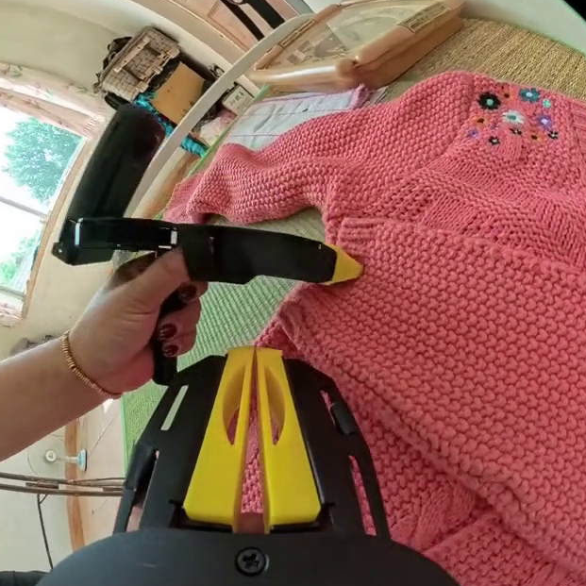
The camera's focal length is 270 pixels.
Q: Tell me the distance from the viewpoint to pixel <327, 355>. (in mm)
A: Somewhere near 185 mm.
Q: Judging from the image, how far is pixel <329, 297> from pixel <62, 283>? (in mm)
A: Looks like 3230 mm.
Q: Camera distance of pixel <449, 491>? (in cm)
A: The depth is 11.9 cm.
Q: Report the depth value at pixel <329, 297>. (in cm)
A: About 21.3 cm.
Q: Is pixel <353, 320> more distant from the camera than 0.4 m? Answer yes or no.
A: No
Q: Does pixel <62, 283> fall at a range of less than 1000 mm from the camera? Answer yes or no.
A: No
